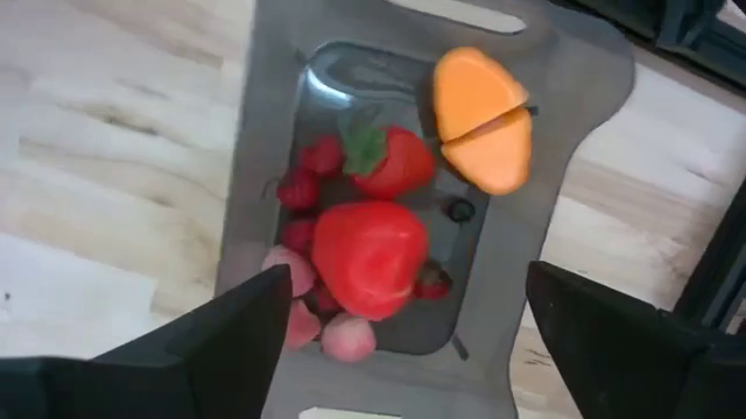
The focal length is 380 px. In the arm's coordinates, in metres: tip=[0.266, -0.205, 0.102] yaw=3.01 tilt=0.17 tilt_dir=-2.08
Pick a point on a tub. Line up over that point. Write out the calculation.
Tub: at (262, 175)
Going straight down, the gripper lands at: (391, 229)
Error right in the picture ≈ -0.067 m
Error up in the picture ≈ 0.017 m
Picture right, in the arm's axes = (cos(yaw), sin(yaw)) = (cos(3.01), sin(3.01)) = (-0.991, 0.131)
Picture up, in the arm's axes = (-sin(yaw), cos(yaw)) = (-0.131, -0.991)
Move = error right · picture right + error up · picture up = -0.067 · (-0.991, 0.131) + 0.017 · (-0.131, -0.991) = (0.064, -0.026) m
New position = tip + move = (0.266, -0.205) + (0.064, -0.026) = (0.330, -0.231) m
Length of the move = √(0.064² + (-0.026)²) = 0.069 m
Lined up to begin with (within 0.02 m)? 0.069 ≥ 0.02, so no
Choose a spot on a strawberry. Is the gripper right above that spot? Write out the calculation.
Strawberry: at (385, 157)
Going straight down, the gripper lands at: (391, 229)
Error right in the picture ≈ -0.001 m
Error up in the picture ≈ 0.030 m
Picture right, in the arm's axes = (cos(yaw), sin(yaw)) = (cos(3.01), sin(3.01)) = (-0.991, 0.131)
Picture up, in the arm's axes = (-sin(yaw), cos(yaw)) = (-0.131, -0.991)
Move = error right · picture right + error up · picture up = -0.001 · (-0.991, 0.131) + 0.030 · (-0.131, -0.991) = (-0.003, -0.030) m
New position = tip + move = (0.266, -0.205) + (-0.003, -0.030) = (0.263, -0.235) m
Length of the move = √((-0.003)² + (-0.030)²) = 0.030 m
Lined up (within 0.02 m)? 0.030 ≥ 0.02, so no
